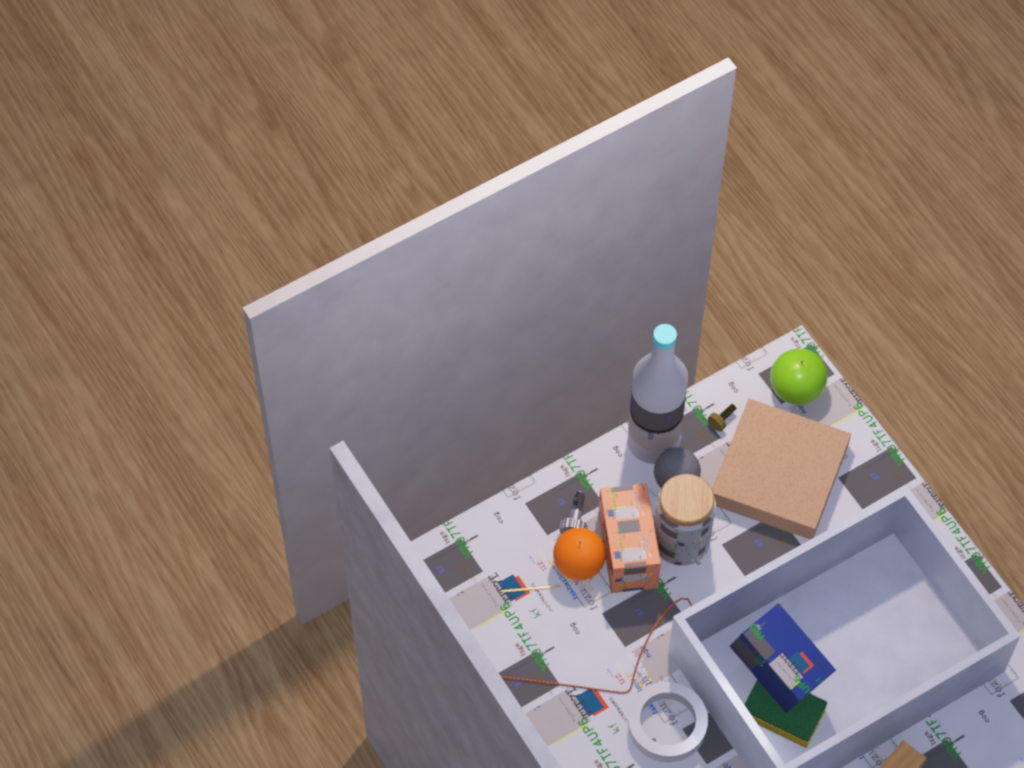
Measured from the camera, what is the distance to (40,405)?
4384mm

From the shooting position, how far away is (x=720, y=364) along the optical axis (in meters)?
4.428

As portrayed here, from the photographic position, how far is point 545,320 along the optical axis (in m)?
3.808

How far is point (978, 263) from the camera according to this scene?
4.531m

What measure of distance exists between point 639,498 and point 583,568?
125mm

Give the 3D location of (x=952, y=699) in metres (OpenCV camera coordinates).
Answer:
(0.596, 0.427, 3.427)

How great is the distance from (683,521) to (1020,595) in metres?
1.014

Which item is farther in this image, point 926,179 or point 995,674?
point 926,179

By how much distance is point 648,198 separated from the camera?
12.090 feet

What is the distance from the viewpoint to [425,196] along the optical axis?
181.05 inches

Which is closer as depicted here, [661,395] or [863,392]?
[661,395]

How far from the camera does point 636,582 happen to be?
3496 mm

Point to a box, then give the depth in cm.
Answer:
[782,657], 334.7 cm

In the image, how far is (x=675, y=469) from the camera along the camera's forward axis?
139.42 inches

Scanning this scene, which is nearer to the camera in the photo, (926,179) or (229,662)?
(229,662)

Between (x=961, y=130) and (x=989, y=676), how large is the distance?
1519 mm

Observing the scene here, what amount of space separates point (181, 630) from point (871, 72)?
1.666 meters

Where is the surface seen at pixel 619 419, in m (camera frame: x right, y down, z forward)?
(0.180, 0.060, 4.249)
